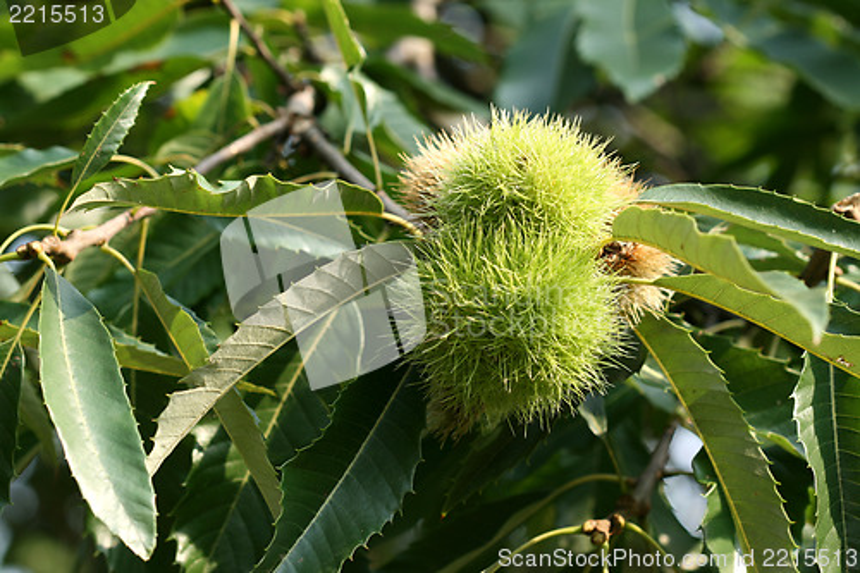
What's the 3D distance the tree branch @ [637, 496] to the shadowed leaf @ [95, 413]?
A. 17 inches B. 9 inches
B.
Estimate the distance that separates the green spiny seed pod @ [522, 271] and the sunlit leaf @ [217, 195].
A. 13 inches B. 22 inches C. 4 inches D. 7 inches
C.
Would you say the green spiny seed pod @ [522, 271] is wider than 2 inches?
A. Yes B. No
A.
